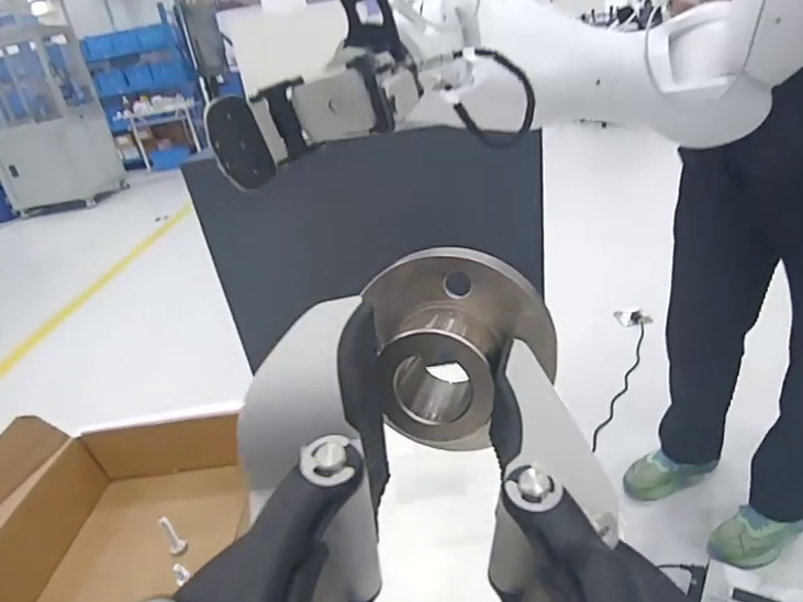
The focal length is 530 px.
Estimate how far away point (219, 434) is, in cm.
53.1
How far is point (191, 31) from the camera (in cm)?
552.3
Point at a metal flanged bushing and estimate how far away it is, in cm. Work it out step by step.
Position in the image: (450, 311)
Edges: (448, 248), (483, 447)
Span in pixels = sqrt((483 - 448)**2 + (447 - 248)**2) = 202 px
True span ~ 5.3 cm
Depth = focal length * true span / span in pixels = 530 * 5.3 / 202 = 13.9 cm
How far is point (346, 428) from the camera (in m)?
0.102
